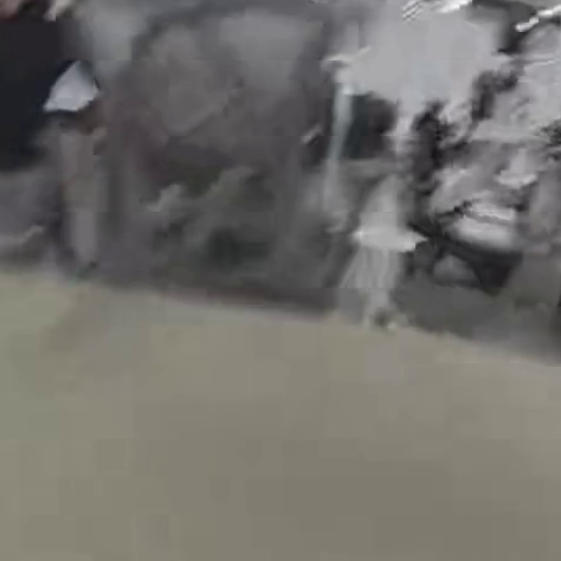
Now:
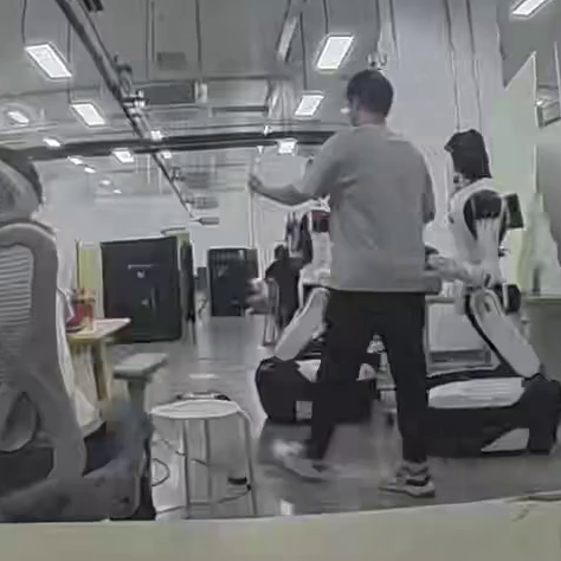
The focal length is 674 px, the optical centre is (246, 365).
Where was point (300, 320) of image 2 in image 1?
[462, 175]
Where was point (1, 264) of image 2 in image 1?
[267, 25]
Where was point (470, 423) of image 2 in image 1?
out of view
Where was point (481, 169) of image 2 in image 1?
out of view
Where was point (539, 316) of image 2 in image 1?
out of view
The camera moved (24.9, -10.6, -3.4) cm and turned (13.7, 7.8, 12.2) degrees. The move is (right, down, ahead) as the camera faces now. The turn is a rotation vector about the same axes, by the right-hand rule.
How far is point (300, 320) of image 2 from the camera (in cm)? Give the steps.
Match in image 1: (462, 175)
Lens distortion: too large to triangulate
Depth by eye ~ 392.8 cm
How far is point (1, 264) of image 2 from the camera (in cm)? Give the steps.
Match in image 1: (267, 25)
Lens distortion: too large to triangulate
Depth by eye ~ 116.2 cm
